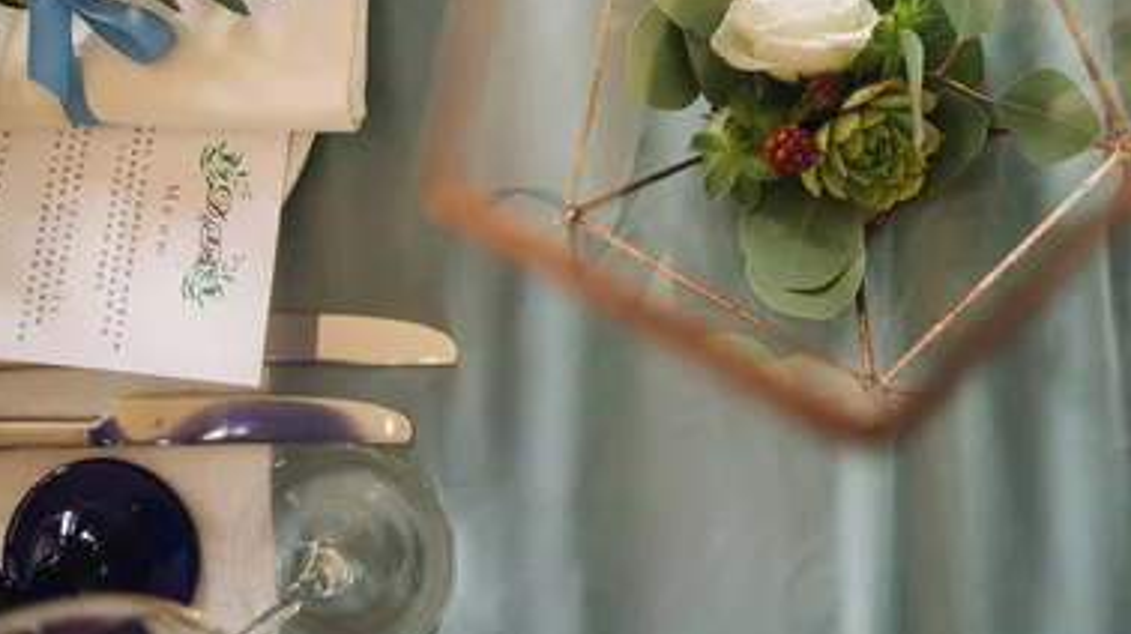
Question: How far into the scene is the glass geometric terrarium, counting from the camera?
Answer: 64 centimetres.

Question: For the log: distance between the glass geometric terrarium @ (842, 73) and the cobalt blue glass @ (103, 536)?
Answer: 31 centimetres.

Question: What's the depth to the cobalt blue glass @ (103, 536)?
Answer: 71 centimetres.

